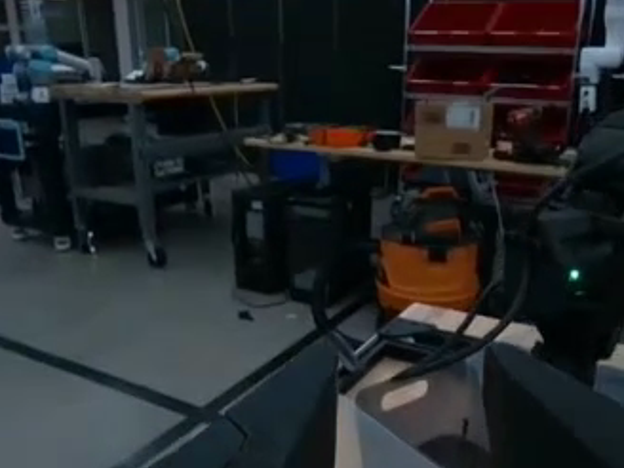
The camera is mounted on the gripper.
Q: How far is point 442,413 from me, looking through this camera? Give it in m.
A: Around 0.591 meters.
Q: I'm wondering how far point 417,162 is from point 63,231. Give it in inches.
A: Estimated: 92.8 inches.
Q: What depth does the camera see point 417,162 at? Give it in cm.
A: The camera is 282.5 centimeters from point 417,162.
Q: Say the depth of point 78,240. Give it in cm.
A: About 393.7 centimeters.
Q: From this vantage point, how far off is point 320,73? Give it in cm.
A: Estimated at 500.7 centimeters.
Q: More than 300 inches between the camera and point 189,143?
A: no
